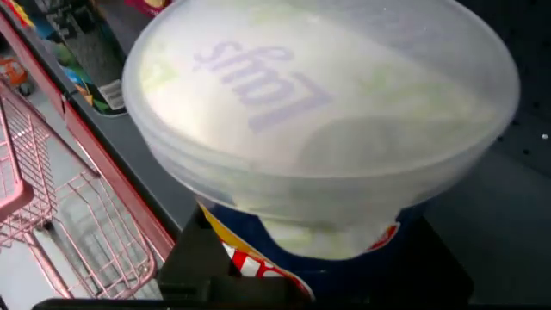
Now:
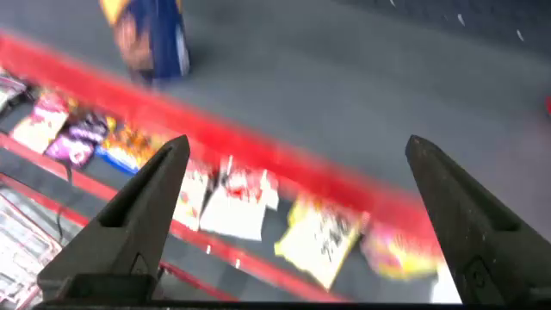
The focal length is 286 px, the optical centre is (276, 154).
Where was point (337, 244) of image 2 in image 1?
out of view
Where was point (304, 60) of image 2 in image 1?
out of view
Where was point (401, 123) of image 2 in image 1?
out of view
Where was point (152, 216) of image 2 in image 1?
on the gripper
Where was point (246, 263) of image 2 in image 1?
out of view
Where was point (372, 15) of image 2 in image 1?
out of view
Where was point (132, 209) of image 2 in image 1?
on the gripper
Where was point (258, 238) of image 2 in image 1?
out of view
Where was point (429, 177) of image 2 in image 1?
on the gripper
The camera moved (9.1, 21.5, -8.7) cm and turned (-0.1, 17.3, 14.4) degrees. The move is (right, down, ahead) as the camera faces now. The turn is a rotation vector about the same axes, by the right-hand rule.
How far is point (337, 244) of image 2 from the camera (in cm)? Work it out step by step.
Same point in image 1: out of view, so can't triangulate
Depth by eye ≈ 60.7 cm
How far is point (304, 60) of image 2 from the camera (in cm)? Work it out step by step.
Same point in image 1: out of view, so can't triangulate
Depth by eye ≈ 32.2 cm
